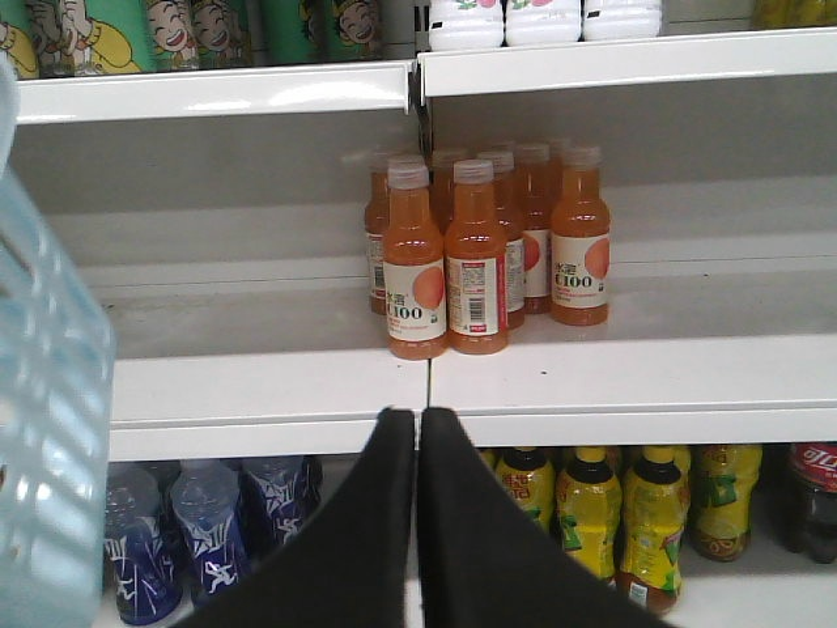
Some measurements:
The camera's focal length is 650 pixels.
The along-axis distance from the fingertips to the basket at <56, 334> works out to 0.10 m.
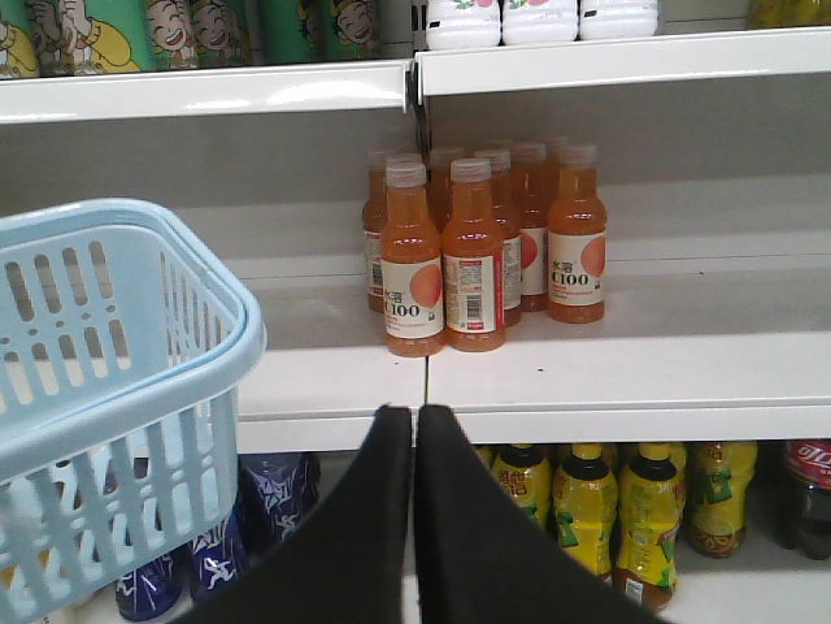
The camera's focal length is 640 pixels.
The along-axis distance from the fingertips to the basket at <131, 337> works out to 0.32 m.
